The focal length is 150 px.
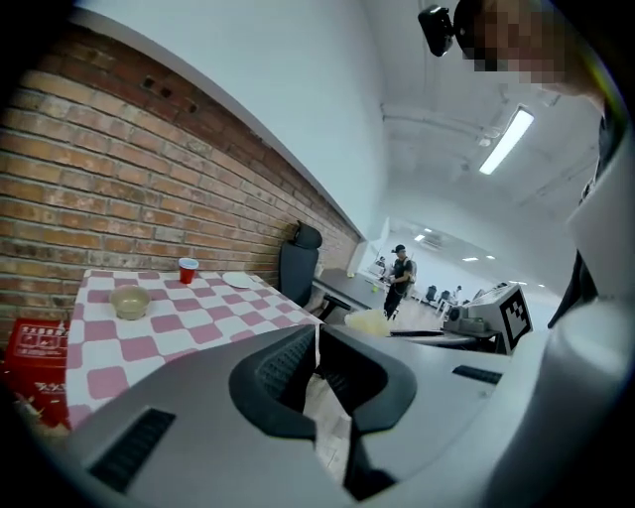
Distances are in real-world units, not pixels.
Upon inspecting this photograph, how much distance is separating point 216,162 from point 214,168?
27 mm

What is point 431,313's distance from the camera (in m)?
3.88

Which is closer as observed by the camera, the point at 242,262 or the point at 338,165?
the point at 242,262

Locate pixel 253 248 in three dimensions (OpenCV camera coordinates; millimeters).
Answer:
(-390, -21, 866)

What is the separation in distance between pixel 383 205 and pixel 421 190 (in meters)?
0.89

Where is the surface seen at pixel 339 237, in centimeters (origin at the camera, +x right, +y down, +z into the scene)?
(30.1, -19.9, 203.8)

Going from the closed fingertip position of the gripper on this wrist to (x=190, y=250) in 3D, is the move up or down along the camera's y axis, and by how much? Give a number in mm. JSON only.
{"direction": "up", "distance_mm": 60}

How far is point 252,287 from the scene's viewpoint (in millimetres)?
723

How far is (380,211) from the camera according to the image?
3.10 m

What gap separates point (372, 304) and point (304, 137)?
4.517 ft

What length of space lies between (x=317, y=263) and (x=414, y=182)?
116.69 inches

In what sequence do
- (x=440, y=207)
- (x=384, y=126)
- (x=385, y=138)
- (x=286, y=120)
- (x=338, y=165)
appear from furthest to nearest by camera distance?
(x=440, y=207) → (x=385, y=138) → (x=384, y=126) → (x=338, y=165) → (x=286, y=120)

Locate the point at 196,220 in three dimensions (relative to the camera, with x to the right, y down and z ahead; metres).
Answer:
(-0.515, -0.133, 0.531)

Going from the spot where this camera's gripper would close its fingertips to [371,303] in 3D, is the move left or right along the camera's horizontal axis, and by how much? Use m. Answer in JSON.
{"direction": "right", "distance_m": 0.494}

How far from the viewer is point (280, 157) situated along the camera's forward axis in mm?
769

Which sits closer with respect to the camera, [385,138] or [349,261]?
[385,138]

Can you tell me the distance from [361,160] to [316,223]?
861mm

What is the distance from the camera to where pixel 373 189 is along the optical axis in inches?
85.98

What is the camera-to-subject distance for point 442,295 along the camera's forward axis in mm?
3625

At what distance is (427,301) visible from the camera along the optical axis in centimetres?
388.6

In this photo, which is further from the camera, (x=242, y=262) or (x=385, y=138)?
(x=385, y=138)

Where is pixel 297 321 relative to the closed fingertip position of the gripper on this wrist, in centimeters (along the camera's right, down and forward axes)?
(-9.4, 23.7, 47.4)

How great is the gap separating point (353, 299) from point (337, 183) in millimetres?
992

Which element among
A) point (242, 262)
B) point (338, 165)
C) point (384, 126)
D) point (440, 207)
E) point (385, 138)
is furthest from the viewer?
point (440, 207)

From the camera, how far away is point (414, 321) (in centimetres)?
320.3

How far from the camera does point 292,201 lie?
100.7cm

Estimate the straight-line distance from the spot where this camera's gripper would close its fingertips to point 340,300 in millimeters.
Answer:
1246
